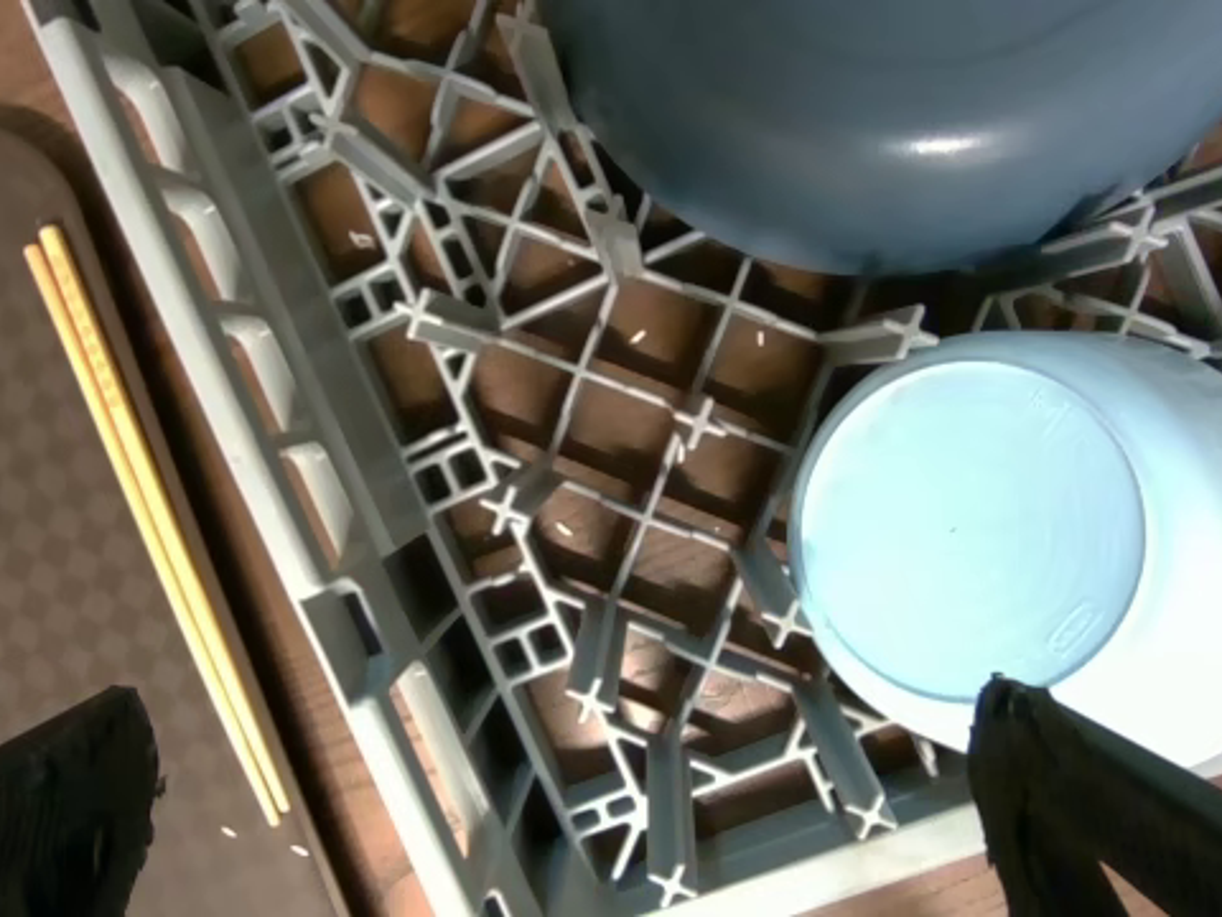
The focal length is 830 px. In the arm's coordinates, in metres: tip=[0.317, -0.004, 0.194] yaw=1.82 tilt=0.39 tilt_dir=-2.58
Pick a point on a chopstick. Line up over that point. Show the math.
Chopstick: pixel (52, 266)
Spot straight below the gripper: (620, 522)
Error right in the picture ≈ -0.214 m
Error up in the picture ≈ 0.094 m
Picture right, in the arm's axes = (cos(yaw), sin(yaw)) = (cos(1.82), sin(1.82)) = (-0.247, 0.969)
Picture up, in the arm's axes = (-sin(yaw), cos(yaw)) = (-0.969, -0.247)
Move = error right × picture right + error up × picture up = -0.214 × (-0.247, 0.969) + 0.094 × (-0.969, -0.247) = (-0.038, -0.231) m
Goal = tip + move = (0.317, -0.004) + (-0.038, -0.231) = (0.279, -0.235) m
Distance to move = √((-0.038)² + (-0.231)²) = 0.234 m
Lined up before moving (within 0.02 m)? 0.234 ≥ 0.02, so no
